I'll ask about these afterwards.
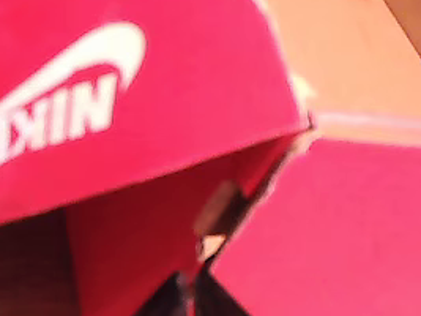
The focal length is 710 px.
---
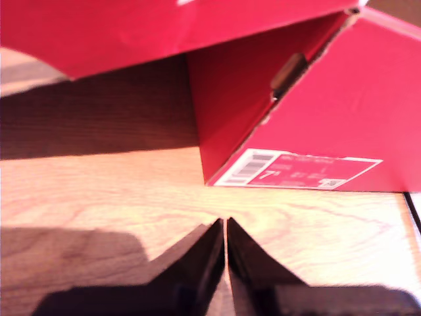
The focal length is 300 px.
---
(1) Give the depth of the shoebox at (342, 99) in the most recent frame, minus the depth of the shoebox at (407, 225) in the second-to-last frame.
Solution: -28 mm
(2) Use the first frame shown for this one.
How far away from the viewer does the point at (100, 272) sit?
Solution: 191 mm
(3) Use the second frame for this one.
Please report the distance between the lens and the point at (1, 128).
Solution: 144 mm
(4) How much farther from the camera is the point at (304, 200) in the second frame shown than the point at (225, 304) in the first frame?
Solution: 91 mm
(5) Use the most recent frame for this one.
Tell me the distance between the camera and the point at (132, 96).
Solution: 188 mm
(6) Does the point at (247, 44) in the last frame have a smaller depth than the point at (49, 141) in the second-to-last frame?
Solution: no
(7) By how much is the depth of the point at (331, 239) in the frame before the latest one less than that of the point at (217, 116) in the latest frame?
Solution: 21 mm
